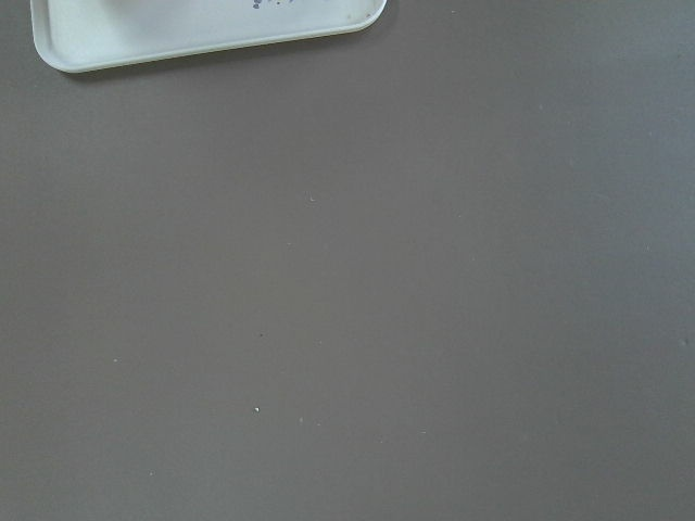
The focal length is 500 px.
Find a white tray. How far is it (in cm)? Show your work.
Location: (206, 32)
Opposite edges: (33, 36), (317, 36)
Apparent size = 317 − 33 = 284 px
Actual size ≈ 24.6 cm
Depth = focal length × actual size ÷ apparent size = 500 × 24.6 ÷ 284 = 43.3 cm
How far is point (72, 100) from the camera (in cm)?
43.5
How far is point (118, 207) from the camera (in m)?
0.428
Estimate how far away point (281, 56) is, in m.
0.434
